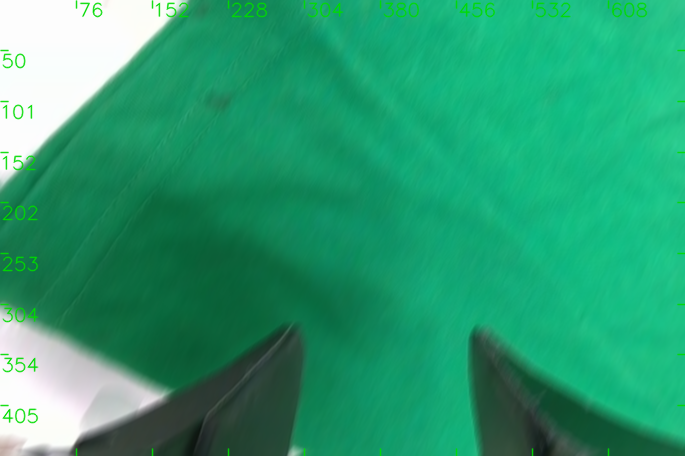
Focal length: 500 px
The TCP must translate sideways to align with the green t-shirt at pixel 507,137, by 0.045 meters to the right.
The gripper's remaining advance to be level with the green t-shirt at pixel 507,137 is 0.082 meters.
